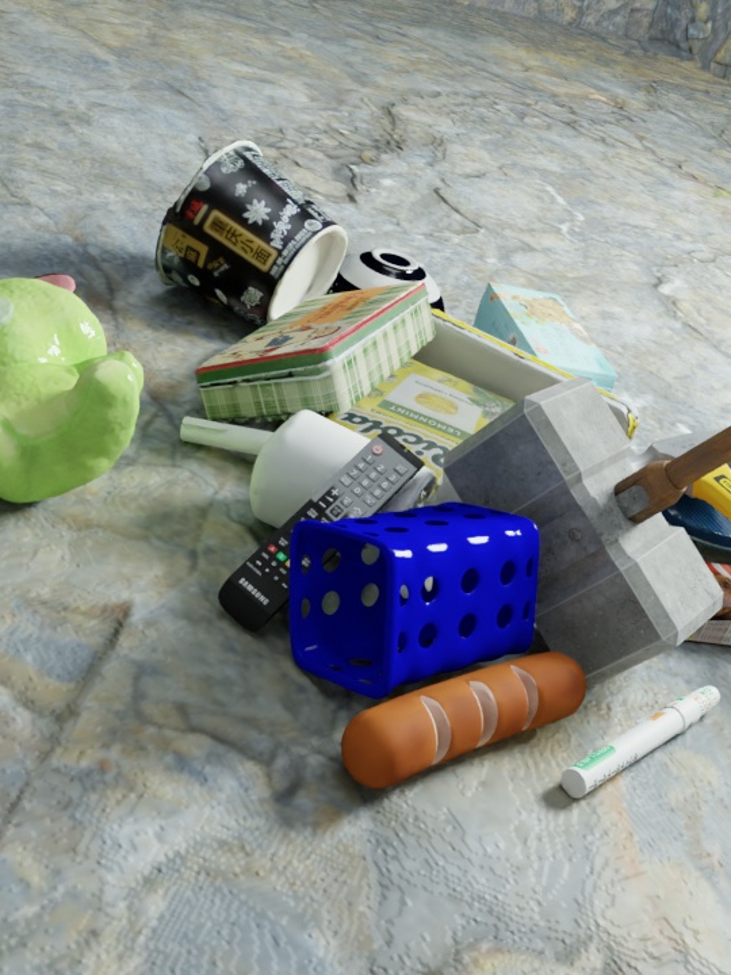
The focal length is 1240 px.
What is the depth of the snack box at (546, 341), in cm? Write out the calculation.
Edges: (478, 306), (617, 376)
Physical size: about 13.9 cm
Size in pixels = sqrt((617 - 478)^2 + (376 - 306)^2) = 156 px
Distance from the camera = focal length * physical size / size in pixels = 1240 * 13.9 / 156 = 110.5 cm
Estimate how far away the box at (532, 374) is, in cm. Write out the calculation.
Edges: (432, 338), (635, 429)
Physical size: about 17.9 cm
Size in pixels = sqrt((635 - 432)^2 + (429 - 338)^2) = 222 px
Distance from the camera = focal length * physical size / size in pixels = 1240 * 17.9 / 222 = 100.0 cm
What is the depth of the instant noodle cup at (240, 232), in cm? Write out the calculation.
Edges: (198, 168), (328, 291)
Physical size: about 14.9 cm
Size in pixels = sqrt((328 - 198)^2 + (291 - 168)^2) = 179 px
Distance from the camera = focal length * physical size / size in pixels = 1240 * 14.9 / 179 = 103.2 cm
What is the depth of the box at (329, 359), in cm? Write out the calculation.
Edges: (197, 386), (434, 327)
Physical size: about 18.3 cm
Size in pixels = sqrt((434 - 197)^2 + (386 - 327)^2) = 244 px
Distance from the camera = focal length * physical size / size in pixels = 1240 * 18.3 / 244 = 93.0 cm
